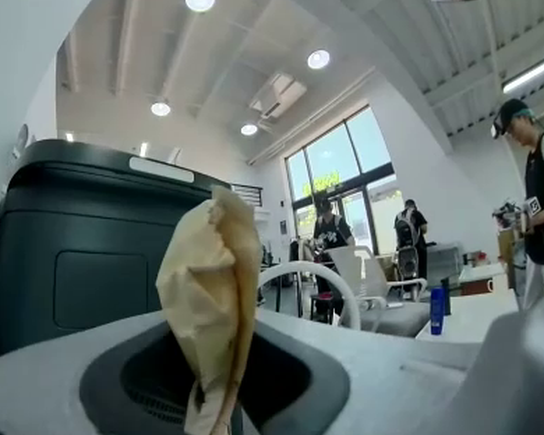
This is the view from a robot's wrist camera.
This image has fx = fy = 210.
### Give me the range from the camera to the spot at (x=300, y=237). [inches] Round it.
256 in

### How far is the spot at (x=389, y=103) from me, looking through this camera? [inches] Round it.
178 in

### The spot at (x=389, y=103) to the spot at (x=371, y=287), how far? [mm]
4855 mm

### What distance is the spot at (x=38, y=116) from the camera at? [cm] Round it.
98 cm

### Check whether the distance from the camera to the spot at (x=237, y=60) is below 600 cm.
yes

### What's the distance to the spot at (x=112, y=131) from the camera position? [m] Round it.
4.03 m

